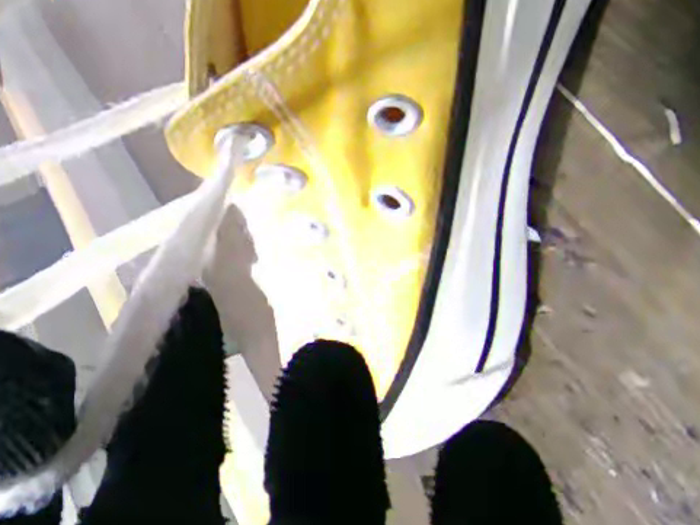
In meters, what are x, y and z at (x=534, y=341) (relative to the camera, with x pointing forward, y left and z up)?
(0.225, -0.045, -0.020)

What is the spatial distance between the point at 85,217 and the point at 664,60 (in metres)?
0.571

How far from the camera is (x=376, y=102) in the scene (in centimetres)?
15.1

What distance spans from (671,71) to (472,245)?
0.046 m

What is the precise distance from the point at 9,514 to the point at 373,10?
0.098 m

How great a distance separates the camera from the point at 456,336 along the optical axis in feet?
0.668

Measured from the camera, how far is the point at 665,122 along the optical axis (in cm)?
16.3

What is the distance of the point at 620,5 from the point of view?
16.3 centimetres

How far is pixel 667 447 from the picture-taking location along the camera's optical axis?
0.638 ft

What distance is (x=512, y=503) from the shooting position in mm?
118

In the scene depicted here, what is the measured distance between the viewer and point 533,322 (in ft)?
0.731

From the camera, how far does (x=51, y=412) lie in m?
0.091

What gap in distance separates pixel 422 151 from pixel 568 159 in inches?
1.71

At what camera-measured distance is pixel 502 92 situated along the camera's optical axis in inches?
6.05

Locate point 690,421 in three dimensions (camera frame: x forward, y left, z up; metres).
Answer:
(0.185, -0.066, -0.032)

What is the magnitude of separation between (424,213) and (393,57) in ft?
0.116

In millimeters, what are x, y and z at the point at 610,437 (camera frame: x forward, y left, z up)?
(211, -58, -42)

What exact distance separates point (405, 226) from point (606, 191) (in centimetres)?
4.1
